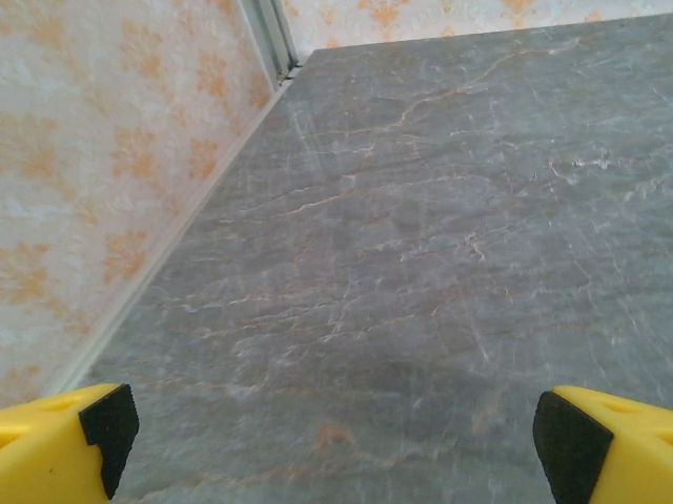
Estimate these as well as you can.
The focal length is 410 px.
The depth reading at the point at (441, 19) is 45.9 centimeters.
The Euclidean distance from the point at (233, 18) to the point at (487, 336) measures 45.7 centimeters.
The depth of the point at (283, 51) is 53.8 centimeters.
